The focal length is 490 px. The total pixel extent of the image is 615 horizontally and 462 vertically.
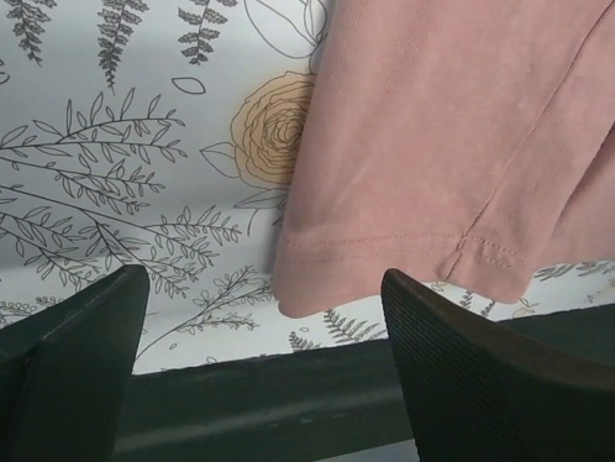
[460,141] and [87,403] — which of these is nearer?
[87,403]

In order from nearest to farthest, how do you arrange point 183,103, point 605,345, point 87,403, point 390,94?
point 87,403 < point 183,103 < point 390,94 < point 605,345

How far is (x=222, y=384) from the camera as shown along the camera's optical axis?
22.6cm

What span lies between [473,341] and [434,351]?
16 mm

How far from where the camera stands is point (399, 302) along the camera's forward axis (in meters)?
0.131

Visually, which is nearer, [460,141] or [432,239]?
[460,141]

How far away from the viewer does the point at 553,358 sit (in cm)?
8.4

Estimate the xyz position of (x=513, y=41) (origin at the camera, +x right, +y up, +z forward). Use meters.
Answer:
(0.064, 0.059, 0.154)

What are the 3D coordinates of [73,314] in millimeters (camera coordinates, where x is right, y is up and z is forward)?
(-49, -18, 98)

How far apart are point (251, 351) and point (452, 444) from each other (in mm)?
132

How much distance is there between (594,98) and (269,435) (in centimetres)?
22.6

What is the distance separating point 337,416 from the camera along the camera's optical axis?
0.287 m

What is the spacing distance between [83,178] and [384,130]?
9.4 cm

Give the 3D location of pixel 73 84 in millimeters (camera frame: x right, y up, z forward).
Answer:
(-59, 37, 116)

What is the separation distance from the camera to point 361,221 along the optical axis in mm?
178

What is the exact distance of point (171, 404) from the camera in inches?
8.79

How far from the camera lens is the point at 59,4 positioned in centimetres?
10.4

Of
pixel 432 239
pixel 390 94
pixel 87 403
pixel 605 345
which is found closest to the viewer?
pixel 87 403

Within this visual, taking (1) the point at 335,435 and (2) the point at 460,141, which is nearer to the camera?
(2) the point at 460,141

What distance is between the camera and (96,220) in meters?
0.144

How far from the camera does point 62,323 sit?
0.304 ft

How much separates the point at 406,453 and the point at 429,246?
0.227 m

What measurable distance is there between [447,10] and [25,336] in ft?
0.442
